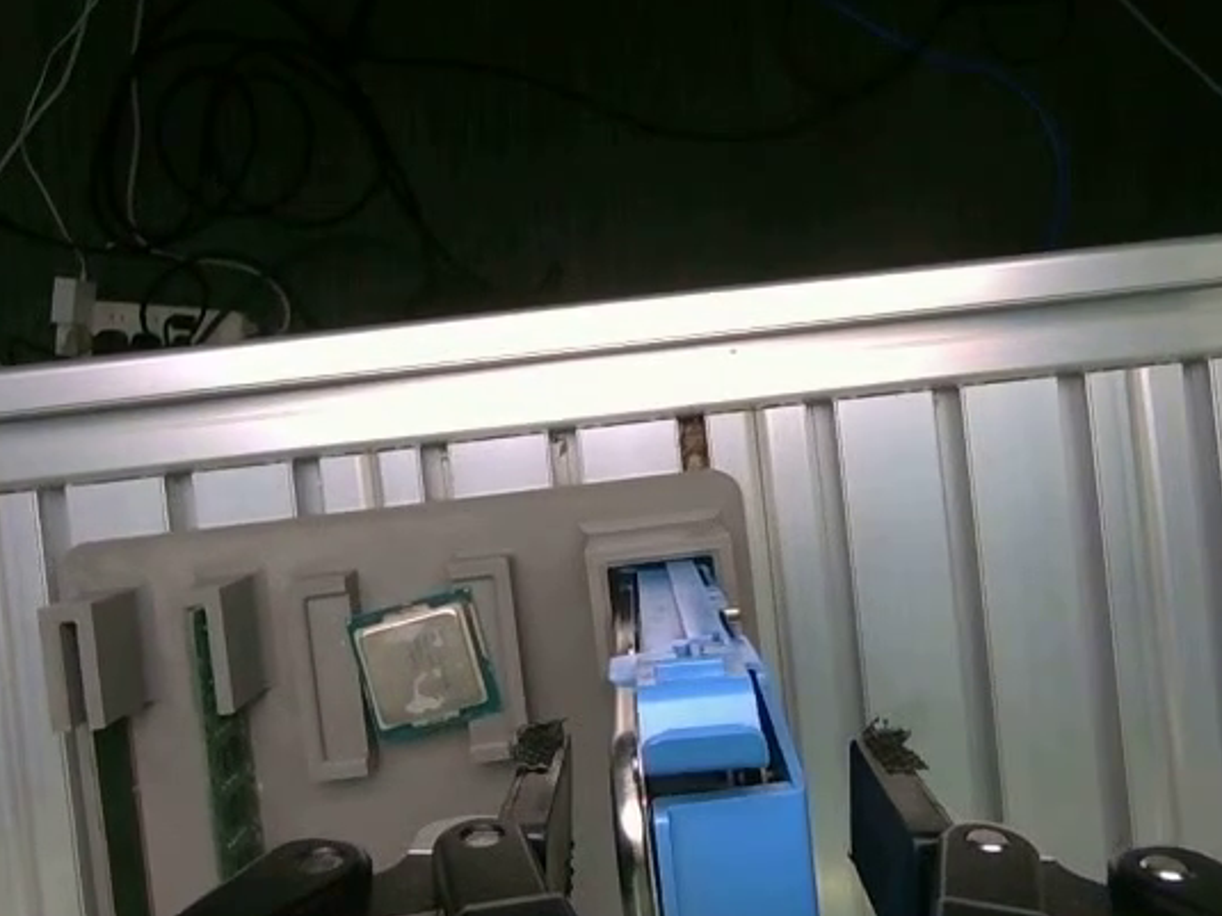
If two balls were rolled at equal speed straight from the camera, one to the chip @ (421,663) and one to the disk, which object would be hit later, the chip @ (421,663) or the disk?
the chip
Would the left-right distance between the disk and the chip @ (421,663) start shrinking if the disk rolled toward the left of the picture?
yes
A person facing the same way as the camera: which side of the chip @ (421,663) is the disk on for them, left or right?
right
